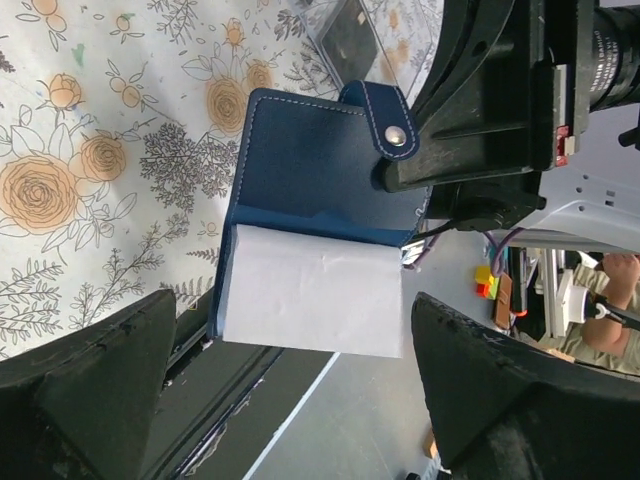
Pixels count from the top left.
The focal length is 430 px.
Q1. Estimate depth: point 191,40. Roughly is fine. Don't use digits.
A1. eleven inches

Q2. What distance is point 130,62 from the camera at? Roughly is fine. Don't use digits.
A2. ten inches

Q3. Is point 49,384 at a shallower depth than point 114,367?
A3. yep

